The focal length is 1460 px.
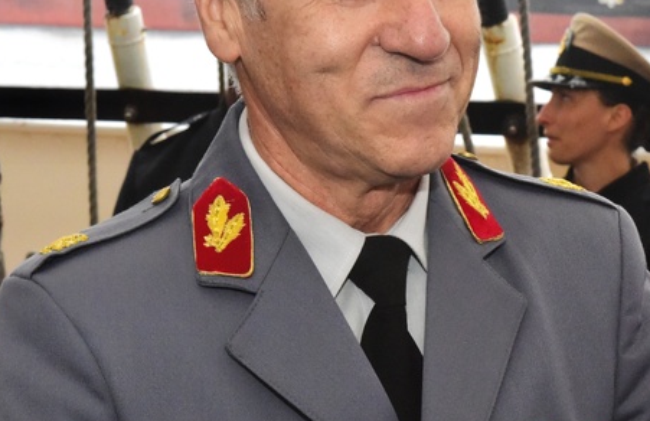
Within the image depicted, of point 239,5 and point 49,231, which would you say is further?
point 49,231

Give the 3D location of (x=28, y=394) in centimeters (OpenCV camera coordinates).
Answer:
(-21, 13, 107)

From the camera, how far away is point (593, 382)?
1.18 m

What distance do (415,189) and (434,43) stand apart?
17 cm

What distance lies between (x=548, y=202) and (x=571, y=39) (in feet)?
7.36

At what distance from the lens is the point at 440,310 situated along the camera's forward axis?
45.4 inches

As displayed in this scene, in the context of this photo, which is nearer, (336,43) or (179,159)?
(336,43)

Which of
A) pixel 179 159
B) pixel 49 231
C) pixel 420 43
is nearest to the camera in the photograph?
pixel 420 43

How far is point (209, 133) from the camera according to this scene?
275 cm

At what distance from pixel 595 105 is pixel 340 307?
2277 millimetres

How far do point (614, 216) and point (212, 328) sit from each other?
38 centimetres

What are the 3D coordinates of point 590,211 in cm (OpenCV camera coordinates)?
(23, 0, 128)

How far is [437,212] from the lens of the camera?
4.00 ft

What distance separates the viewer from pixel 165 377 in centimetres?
110

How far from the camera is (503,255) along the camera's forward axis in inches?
48.2

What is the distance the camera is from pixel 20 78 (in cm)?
810

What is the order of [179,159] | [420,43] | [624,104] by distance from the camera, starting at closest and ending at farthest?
[420,43] → [179,159] → [624,104]

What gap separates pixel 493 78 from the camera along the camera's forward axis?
375 cm

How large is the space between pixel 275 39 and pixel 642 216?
2.13 m

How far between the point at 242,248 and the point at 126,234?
97mm

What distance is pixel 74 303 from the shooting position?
1107mm

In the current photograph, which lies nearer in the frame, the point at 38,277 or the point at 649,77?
the point at 38,277

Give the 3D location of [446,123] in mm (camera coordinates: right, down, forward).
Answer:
(93, -67, 1126)
